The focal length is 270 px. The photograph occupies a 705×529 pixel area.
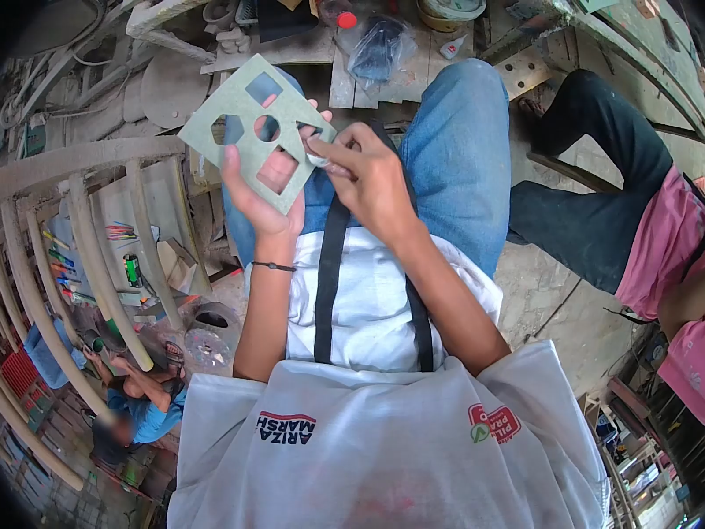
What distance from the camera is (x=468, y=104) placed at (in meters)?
0.273

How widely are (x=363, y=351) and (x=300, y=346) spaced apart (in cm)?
8.1

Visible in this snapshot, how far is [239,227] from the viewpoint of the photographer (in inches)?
12.39

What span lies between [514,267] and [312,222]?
96.2cm

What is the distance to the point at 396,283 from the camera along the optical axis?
0.299m

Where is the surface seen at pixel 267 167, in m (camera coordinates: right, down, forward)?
(-0.091, -0.103, 0.265)

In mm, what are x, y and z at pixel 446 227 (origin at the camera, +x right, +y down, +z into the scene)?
(110, -44, 304)

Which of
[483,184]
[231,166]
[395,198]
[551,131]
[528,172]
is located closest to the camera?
[231,166]

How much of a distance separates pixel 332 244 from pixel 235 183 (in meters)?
0.124

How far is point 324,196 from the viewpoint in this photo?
32.1 centimetres

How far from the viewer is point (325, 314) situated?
0.289 m

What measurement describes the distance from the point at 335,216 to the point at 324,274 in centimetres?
6.6

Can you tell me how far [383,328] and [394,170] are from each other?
0.162 meters

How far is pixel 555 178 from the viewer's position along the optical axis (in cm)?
78.8

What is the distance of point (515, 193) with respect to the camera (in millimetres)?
472

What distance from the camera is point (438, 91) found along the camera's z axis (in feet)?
0.990

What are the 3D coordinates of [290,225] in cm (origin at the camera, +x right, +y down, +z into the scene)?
(-6.3, -4.0, 27.3)

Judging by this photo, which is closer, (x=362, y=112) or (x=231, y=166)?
(x=231, y=166)

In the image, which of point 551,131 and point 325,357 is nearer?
point 325,357

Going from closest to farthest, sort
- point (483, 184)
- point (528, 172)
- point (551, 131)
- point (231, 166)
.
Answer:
point (231, 166), point (483, 184), point (551, 131), point (528, 172)

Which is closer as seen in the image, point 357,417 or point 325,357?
point 357,417

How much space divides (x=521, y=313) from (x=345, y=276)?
1136 millimetres

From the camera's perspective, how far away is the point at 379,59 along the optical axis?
43.3 cm
